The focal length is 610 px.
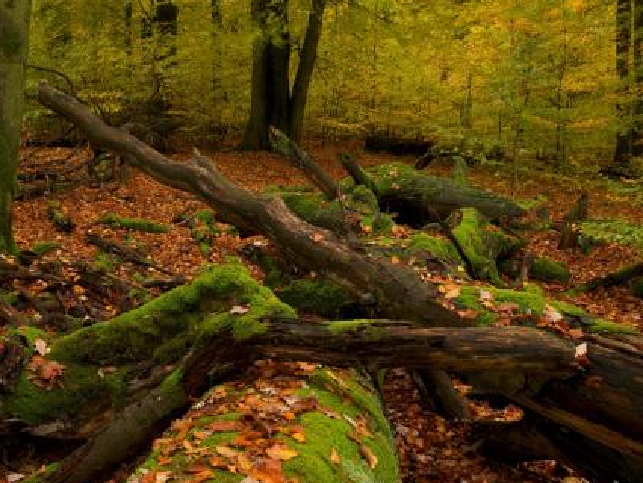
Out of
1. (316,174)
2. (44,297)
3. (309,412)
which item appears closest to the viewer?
(309,412)

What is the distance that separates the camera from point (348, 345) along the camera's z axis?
3.76 m

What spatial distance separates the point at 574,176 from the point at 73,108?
43.0 feet

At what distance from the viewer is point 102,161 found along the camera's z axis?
12.9m

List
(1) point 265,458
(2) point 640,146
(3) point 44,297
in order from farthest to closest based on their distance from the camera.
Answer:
(2) point 640,146 > (3) point 44,297 > (1) point 265,458

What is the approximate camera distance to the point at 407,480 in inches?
190

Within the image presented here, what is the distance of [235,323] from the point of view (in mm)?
3737

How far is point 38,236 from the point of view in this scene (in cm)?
895

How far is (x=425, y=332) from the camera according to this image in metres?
3.81

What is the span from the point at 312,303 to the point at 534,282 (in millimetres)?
4775

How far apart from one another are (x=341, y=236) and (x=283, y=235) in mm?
606

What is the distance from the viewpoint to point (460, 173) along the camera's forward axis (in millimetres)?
12348

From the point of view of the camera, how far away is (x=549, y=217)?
1311 centimetres

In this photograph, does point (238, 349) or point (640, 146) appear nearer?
point (238, 349)

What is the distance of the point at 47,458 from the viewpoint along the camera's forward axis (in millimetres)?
4329

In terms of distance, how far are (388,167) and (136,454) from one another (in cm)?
858

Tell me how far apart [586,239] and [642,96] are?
6.29 meters

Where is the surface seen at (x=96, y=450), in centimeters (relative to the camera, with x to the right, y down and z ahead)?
(-140, 129, 364)

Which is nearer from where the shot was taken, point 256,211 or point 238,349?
point 238,349

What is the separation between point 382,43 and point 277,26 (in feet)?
16.7

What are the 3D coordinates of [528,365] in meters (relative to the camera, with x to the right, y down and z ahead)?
(1.22, 0.73, 3.68)

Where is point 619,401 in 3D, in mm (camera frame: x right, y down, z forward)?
(1651, 895, 3495)

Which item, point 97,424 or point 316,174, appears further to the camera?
point 316,174
